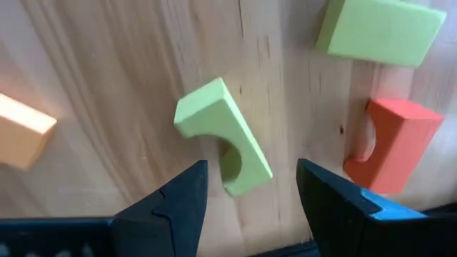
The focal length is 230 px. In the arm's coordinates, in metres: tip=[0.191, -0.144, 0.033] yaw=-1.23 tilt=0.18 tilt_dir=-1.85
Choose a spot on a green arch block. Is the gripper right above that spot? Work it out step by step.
Green arch block: pixel (223, 135)
Spot straight below the gripper: (247, 148)
Gap right in the image ≈ -0.013 m
Gap up in the image ≈ 0.009 m
Image right, in the arm's axes = (cos(yaw), sin(yaw)) = (cos(-1.23), sin(-1.23)) = (0.334, -0.942)
Image up, in the arm's axes = (-sin(yaw), cos(yaw)) = (0.942, 0.334)
Move = gap right × image right + gap up × image up = -0.013 × (0.334, -0.942) + 0.009 × (0.942, 0.334) = (0.004, 0.015) m
New position = tip + move = (0.191, -0.144) + (0.004, 0.015) = (0.195, -0.129) m
Length of the move = √(0.004² + 0.015²) = 0.016 m
Lined up (within 0.02 m)? 0.016 < 0.02, so yes
